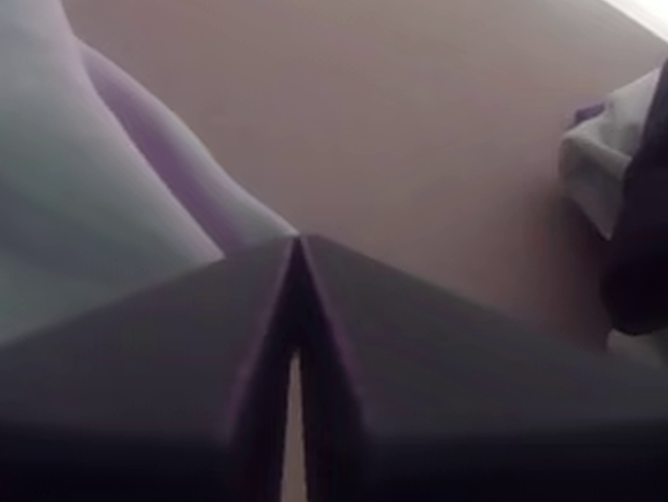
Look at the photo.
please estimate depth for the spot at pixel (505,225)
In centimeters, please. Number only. 35.1
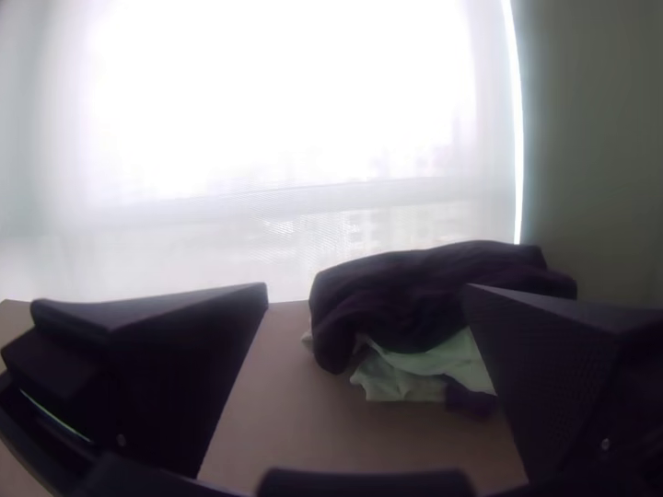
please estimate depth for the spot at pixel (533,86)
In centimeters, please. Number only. 61.3
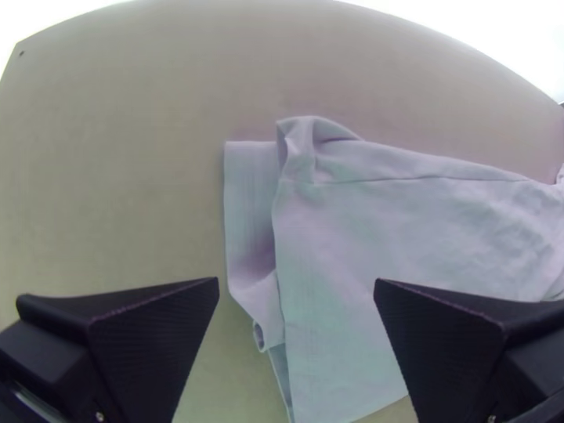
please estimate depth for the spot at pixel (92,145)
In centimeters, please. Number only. 14.4
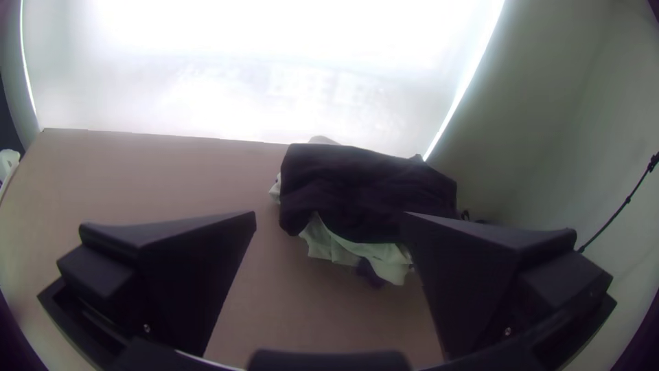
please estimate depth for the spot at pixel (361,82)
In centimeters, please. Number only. 65.3
